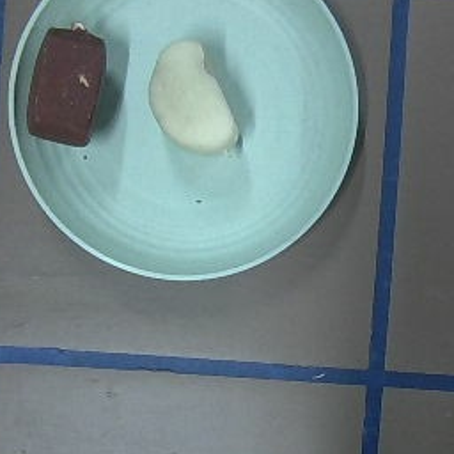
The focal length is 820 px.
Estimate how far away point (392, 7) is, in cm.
49.6
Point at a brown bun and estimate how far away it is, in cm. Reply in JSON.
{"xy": [70, 86], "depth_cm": 44.9}
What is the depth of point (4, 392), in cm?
49.4
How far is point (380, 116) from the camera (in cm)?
49.8
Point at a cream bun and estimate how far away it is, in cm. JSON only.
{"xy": [194, 98], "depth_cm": 45.2}
